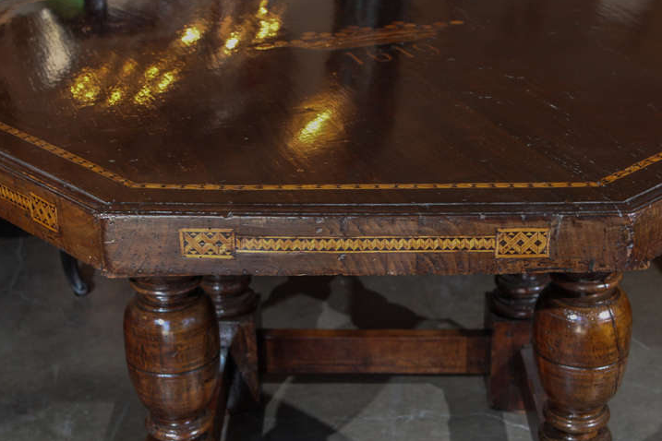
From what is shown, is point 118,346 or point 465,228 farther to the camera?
point 118,346

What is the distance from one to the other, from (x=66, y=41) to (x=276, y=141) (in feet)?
2.29

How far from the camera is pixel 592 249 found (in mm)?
1404

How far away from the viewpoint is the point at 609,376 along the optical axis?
1735 mm

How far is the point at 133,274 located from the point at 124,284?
1769 mm

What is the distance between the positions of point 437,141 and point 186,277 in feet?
1.41

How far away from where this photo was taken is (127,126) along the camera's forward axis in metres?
1.67

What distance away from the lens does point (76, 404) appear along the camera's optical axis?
2.58 meters

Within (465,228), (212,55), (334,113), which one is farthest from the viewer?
(212,55)

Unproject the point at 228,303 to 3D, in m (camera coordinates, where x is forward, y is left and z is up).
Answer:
(2.44, 0.22, -0.18)

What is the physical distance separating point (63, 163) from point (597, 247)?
0.72 m

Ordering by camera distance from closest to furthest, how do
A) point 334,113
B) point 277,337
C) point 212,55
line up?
point 334,113 → point 212,55 → point 277,337

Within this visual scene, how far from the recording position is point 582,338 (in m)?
1.70

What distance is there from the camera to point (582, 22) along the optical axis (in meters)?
2.17

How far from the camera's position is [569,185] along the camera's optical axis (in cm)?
145

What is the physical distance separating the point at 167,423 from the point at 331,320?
112 cm

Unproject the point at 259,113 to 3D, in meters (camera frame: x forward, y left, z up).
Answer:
(1.71, 0.11, 0.16)

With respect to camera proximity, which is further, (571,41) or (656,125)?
(571,41)

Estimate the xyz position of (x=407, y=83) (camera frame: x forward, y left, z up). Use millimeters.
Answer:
(1850, -125, 223)

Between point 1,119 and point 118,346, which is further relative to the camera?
point 118,346

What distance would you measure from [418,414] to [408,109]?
0.99 m

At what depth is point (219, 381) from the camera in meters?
2.24

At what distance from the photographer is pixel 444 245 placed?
140 centimetres
